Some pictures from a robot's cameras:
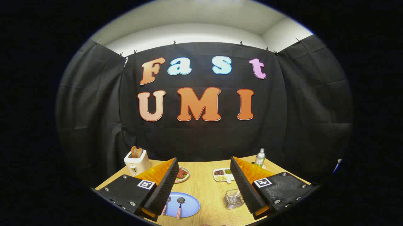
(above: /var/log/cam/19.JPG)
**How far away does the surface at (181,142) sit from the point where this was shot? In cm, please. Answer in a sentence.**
Relative to the camera, the surface at (181,142) sits at a depth of 82.7 cm.

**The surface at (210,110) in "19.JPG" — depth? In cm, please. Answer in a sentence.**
In camera coordinates, the surface at (210,110) in "19.JPG" has a depth of 81.9 cm.

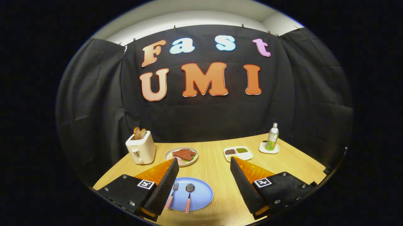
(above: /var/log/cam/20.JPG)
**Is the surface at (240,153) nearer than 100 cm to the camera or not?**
Yes

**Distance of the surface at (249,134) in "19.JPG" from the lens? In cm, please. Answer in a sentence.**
The estimated depth of the surface at (249,134) in "19.JPG" from the camera is 83.6 cm.

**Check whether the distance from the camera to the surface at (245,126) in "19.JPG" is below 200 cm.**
Yes

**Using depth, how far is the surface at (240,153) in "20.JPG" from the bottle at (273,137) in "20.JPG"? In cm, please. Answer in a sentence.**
The surface at (240,153) in "20.JPG" and the bottle at (273,137) in "20.JPG" are 20.9 cm apart.

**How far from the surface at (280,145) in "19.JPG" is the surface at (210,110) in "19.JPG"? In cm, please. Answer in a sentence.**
Measured point to point, the surface at (210,110) in "19.JPG" and the surface at (280,145) in "19.JPG" are 89.4 cm apart.

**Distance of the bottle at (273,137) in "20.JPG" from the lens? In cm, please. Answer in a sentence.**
The bottle at (273,137) in "20.JPG" has a depth from the camera of 46.0 cm.

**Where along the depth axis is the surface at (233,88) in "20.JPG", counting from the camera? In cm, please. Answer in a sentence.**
Relative to the camera, the surface at (233,88) in "20.JPG" sits at a depth of 74.6 cm.

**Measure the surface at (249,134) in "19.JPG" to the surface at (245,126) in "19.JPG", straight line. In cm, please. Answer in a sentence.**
The direct distance between the surface at (249,134) in "19.JPG" and the surface at (245,126) in "19.JPG" works out to 8.8 cm.

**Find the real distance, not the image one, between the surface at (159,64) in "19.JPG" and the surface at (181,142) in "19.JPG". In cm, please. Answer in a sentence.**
The surface at (159,64) in "19.JPG" and the surface at (181,142) in "19.JPG" sit about 87.5 cm from each other.

